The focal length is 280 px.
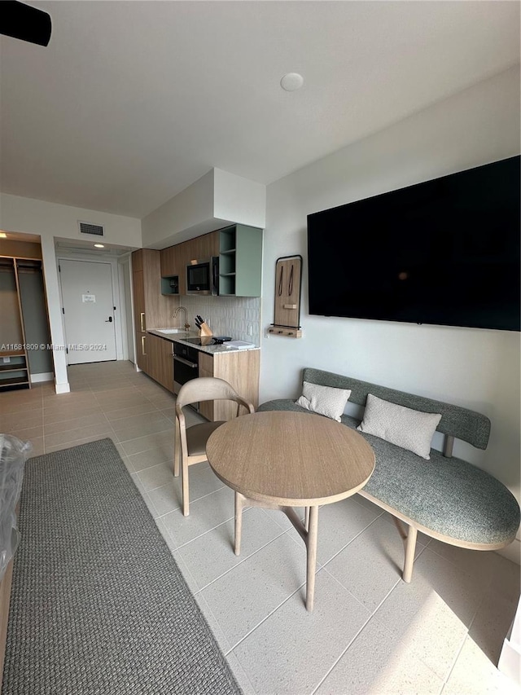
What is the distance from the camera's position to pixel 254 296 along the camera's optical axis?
11.0 ft

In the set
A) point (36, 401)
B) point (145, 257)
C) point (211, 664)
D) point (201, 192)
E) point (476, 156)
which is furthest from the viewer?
point (145, 257)

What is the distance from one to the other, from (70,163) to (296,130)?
223 centimetres

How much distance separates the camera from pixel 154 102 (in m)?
1.83

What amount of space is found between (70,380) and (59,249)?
8.31ft

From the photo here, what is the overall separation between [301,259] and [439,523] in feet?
7.49

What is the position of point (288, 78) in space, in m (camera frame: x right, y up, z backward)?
(0.16, 1.55, -1.59)

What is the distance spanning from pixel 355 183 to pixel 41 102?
2328 millimetres

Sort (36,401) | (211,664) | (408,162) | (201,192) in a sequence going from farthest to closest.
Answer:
(36,401) → (201,192) → (408,162) → (211,664)

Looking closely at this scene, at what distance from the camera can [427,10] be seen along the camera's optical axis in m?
1.22

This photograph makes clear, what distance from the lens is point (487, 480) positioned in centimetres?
158

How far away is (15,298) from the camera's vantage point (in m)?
4.46

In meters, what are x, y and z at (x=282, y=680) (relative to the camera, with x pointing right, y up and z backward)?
(0.09, -1.35, -1.12)

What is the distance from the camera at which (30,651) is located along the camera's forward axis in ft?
3.88

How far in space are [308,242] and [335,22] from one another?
1367mm

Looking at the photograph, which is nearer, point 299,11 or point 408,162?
point 299,11

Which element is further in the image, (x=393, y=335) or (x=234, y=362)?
(x=234, y=362)

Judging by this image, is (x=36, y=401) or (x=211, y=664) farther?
(x=36, y=401)

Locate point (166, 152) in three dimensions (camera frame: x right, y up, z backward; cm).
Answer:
(-84, 174, -246)

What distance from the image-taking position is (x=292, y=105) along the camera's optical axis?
1821mm

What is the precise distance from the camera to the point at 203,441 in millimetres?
2039

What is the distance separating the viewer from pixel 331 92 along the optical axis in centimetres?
170

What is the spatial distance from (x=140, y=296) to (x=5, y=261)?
6.43 ft
